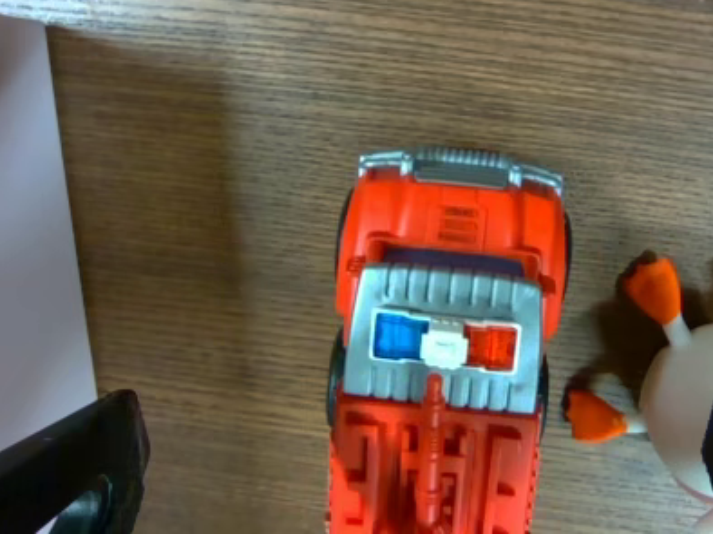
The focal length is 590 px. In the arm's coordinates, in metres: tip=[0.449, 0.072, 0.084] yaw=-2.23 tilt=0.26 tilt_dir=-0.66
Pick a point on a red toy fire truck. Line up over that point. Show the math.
Red toy fire truck: pixel (455, 225)
Where the gripper would land: (439, 361)
Gap right in the image ≈ 0.004 m
Gap up in the image ≈ 0.023 m
Image right, in the arm's axes = (cos(yaw), sin(yaw)) = (cos(-2.23), sin(-2.23)) = (-0.612, -0.790)
Image up, in the arm's axes = (-sin(yaw), cos(yaw)) = (0.790, -0.612)
Move = gap right × image right + gap up × image up = 0.004 × (-0.612, -0.790) + 0.023 × (0.790, -0.612) = (0.016, -0.017) m
Target = tip + move = (0.449, 0.072) + (0.016, -0.017) = (0.465, 0.055) m
Length of the move = √(0.016² + (-0.017)²) = 0.023 m
Lined up before the move (within 0.02 m)? 0.023 ≥ 0.02, so no
